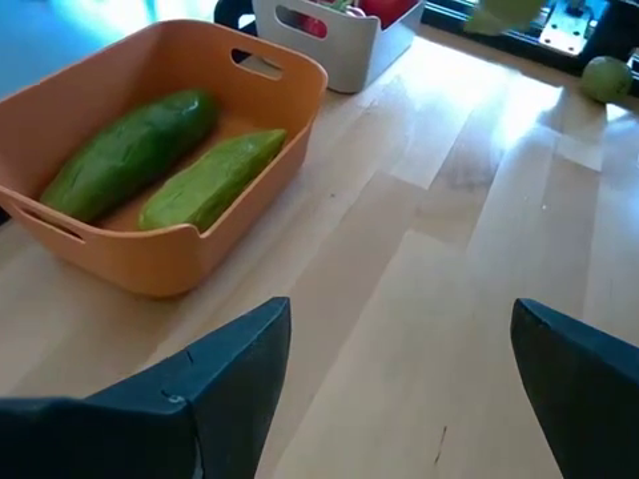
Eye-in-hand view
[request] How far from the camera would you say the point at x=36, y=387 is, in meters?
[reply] 0.243 meters
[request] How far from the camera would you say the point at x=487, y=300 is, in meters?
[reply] 0.292 meters
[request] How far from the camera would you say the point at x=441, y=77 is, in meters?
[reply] 0.485 meters
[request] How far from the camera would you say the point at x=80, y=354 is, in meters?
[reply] 0.256 meters
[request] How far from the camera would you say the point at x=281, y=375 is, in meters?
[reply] 0.100 meters
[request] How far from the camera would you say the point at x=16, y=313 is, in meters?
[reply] 0.270 meters
